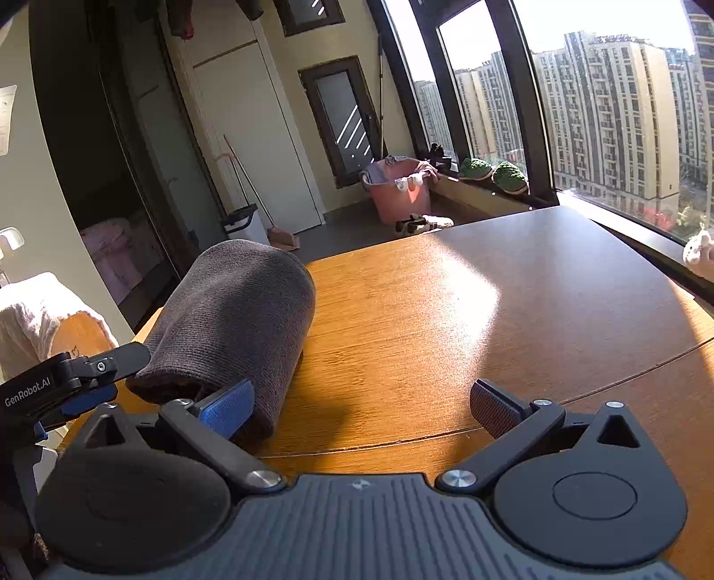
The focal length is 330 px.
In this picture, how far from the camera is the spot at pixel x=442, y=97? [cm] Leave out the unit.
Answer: 160.7
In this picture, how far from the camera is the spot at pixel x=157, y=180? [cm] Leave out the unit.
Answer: 136.3
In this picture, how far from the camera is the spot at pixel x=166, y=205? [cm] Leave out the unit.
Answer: 143.1
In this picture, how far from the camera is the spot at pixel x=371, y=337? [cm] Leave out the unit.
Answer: 25.2
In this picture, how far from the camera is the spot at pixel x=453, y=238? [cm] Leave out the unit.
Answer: 35.4
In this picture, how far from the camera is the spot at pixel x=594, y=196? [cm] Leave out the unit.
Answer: 94.7
